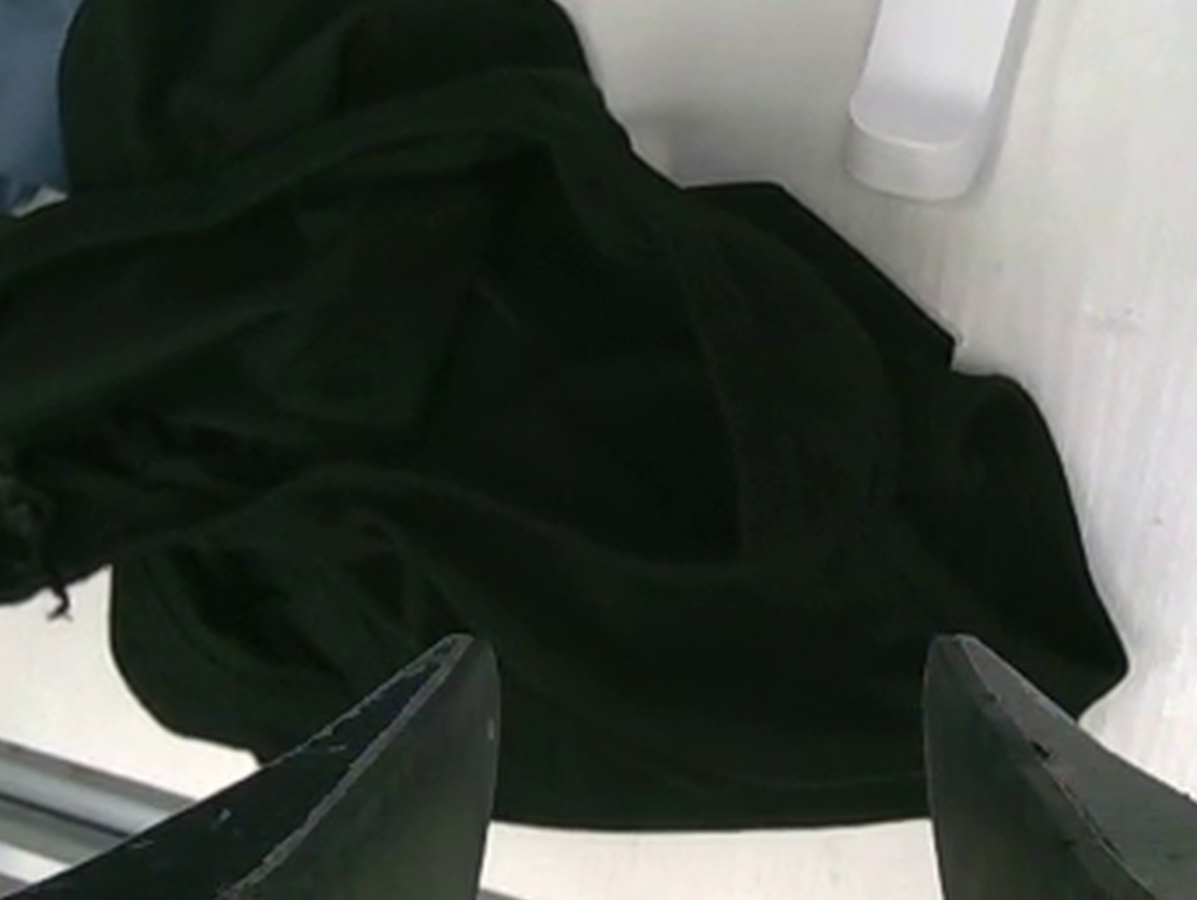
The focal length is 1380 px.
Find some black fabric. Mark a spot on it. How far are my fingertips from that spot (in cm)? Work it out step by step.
Where the fingertips would meet: pixel (707, 657), depth ≈ 14.9 cm
Black fabric: pixel (372, 362), depth ≈ 28.1 cm
Forward = object depth - fingertip depth = 28.1 - 14.9 = 13.2 cm
Right of the fingertips ≈ -7.2 cm
Down from the fingertips ≈ -4.2 cm
Total distance = √(forward² + right² + down²) = √(13.2² + (-7.2)² + (-4.2)²) = 15.6 cm
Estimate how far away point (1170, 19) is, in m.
0.302
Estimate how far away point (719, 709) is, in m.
0.297
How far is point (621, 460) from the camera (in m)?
0.275
